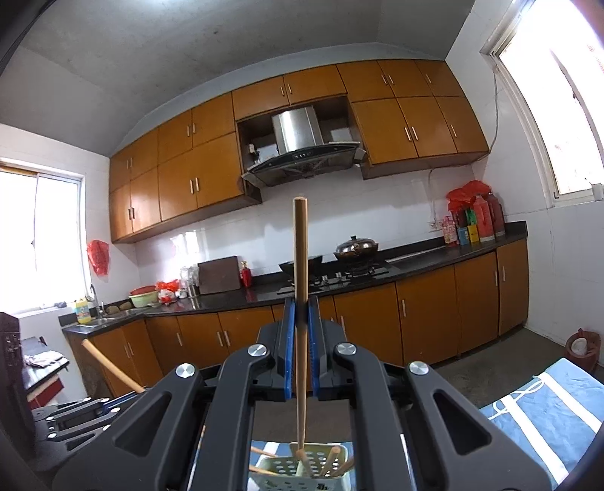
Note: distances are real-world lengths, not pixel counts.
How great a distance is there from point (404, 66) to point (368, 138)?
2.880ft

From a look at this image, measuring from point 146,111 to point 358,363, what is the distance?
2.67 metres

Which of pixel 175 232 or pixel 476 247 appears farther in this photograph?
pixel 175 232

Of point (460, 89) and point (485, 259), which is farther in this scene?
point (460, 89)

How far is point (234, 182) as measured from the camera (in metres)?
1.60

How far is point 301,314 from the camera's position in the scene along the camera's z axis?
4.57 inches

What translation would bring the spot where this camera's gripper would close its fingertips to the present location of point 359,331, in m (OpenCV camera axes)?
(0.344, 0.475, 1.169)

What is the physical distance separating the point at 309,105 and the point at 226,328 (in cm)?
172.5

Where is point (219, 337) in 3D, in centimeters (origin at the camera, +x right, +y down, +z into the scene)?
(-55.2, 61.9, 141.3)

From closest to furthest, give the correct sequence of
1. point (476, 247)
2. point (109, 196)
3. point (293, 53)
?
point (476, 247) → point (293, 53) → point (109, 196)

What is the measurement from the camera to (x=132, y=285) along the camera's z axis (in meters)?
2.01

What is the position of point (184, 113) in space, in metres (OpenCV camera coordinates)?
(-1.055, -1.188, 1.666)

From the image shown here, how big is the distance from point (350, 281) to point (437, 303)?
580mm

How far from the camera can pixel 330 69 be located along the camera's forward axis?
1.49 m

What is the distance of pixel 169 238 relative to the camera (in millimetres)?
2102

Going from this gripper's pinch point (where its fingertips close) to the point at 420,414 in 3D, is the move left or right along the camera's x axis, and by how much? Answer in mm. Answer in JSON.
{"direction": "right", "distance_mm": 32}

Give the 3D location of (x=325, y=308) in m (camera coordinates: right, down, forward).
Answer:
(0.137, 0.371, 1.326)

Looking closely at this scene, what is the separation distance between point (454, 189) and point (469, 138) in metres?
0.51

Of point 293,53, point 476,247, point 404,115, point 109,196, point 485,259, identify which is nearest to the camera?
point 485,259

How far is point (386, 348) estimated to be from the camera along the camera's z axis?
4.194 ft

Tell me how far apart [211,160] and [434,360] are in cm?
216.9

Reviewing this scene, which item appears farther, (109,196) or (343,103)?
(109,196)

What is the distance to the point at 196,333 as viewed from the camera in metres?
1.44

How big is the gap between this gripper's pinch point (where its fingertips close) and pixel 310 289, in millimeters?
1293

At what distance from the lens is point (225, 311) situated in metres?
1.40

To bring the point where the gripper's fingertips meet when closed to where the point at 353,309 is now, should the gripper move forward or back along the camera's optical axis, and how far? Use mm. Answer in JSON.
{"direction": "forward", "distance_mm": 1172}

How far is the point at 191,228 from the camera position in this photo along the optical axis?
2061 millimetres
